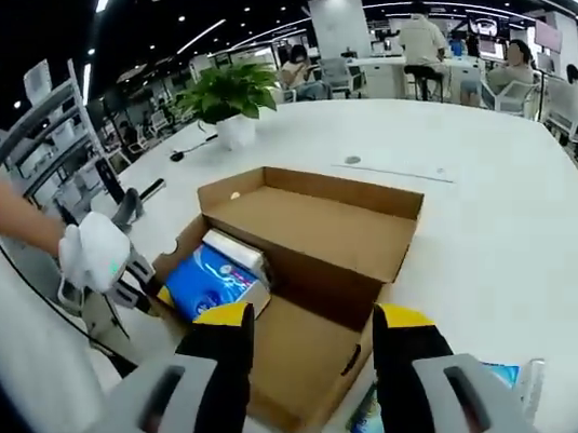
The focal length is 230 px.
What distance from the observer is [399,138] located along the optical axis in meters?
0.552

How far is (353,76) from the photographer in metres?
2.712

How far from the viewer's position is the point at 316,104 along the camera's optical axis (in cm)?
103.1

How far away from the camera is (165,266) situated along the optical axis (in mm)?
302

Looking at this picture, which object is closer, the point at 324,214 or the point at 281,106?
the point at 324,214

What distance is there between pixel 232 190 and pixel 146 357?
33.2cm

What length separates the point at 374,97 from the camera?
270.6 centimetres

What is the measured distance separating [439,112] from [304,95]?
2.405 meters

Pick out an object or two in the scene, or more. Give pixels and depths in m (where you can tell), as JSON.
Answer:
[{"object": "potted plant", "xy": [231, 97], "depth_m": 0.642}, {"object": "open box", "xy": [314, 227], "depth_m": 0.292}, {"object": "thin strip", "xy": [395, 170], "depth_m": 0.446}, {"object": "metal rack", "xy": [61, 135]}, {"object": "table", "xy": [482, 232], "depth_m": 0.263}, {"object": "blue tissue pack", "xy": [206, 281], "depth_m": 0.277}]

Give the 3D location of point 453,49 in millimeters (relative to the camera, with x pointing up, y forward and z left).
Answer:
(3106, 2524, -3007)

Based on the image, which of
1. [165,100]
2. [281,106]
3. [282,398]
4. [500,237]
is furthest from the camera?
[165,100]

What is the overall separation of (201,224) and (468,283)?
0.397 meters

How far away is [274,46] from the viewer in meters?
4.548

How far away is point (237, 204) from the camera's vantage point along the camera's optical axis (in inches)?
14.46

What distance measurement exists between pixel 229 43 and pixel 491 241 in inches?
256.65

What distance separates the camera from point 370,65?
245.5 centimetres

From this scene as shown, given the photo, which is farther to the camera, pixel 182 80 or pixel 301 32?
pixel 182 80

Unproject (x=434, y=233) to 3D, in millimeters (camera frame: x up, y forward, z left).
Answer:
(-29, 299, -223)
